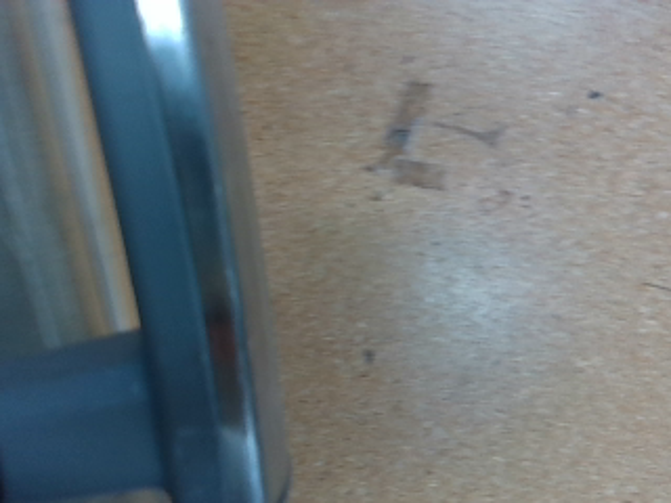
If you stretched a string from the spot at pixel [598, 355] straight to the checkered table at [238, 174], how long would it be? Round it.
not visible

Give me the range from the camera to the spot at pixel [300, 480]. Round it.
32cm

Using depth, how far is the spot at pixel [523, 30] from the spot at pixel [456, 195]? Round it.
7cm

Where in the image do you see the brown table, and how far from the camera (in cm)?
[483, 273], 29cm

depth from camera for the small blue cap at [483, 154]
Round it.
small blue cap not visible

